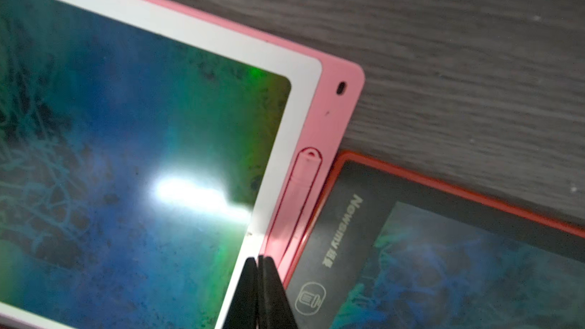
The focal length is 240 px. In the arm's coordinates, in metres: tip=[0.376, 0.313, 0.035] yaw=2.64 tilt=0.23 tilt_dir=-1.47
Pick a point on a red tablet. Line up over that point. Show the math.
Red tablet: at (422, 261)
Spot straight below the gripper: (272, 243)
Error right in the image ≈ 0.065 m
Error up in the image ≈ -0.006 m
Image right, in the arm's axes = (cos(yaw), sin(yaw)) = (cos(2.64), sin(2.64)) = (-0.877, 0.481)
Image up, in the arm's axes = (-sin(yaw), cos(yaw)) = (-0.481, -0.877)
Move = error right × image right + error up × image up = 0.065 × (-0.877, 0.481) + (-0.006) × (-0.481, -0.877) = (-0.054, 0.037) m
Target = tip + move = (0.376, 0.313) + (-0.054, 0.037) = (0.322, 0.350) m
Distance to move = √((-0.054)² + 0.037²) = 0.065 m
Already lined up (within 0.02 m)? 0.065 ≥ 0.02, so no
